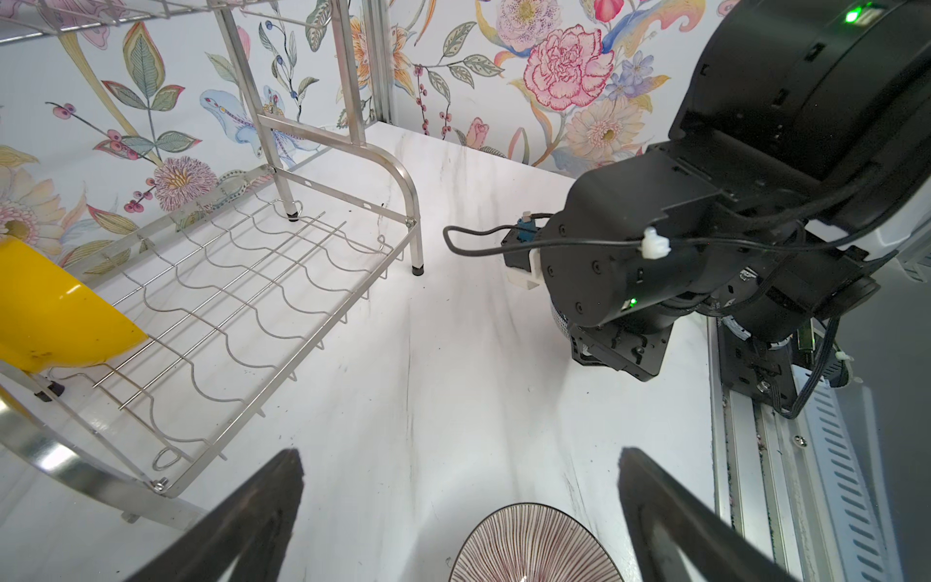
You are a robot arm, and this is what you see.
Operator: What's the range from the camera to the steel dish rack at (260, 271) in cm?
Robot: 44.1 cm
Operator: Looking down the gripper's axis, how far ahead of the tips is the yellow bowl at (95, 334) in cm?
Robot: 14.8 cm
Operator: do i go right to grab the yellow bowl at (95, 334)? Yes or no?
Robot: no
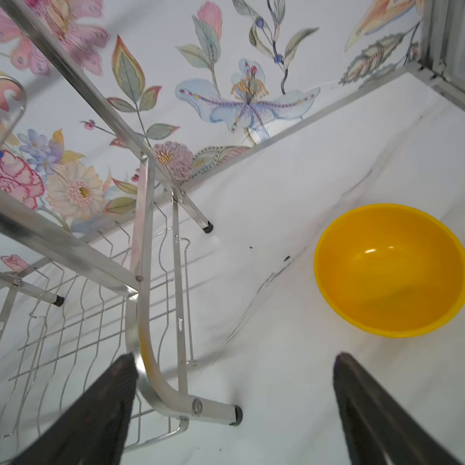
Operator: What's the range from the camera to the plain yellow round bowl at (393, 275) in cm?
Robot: 25.1 cm
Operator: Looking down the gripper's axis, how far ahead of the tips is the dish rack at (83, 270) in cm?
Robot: 6.8 cm
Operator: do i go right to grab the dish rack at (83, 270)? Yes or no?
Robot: no
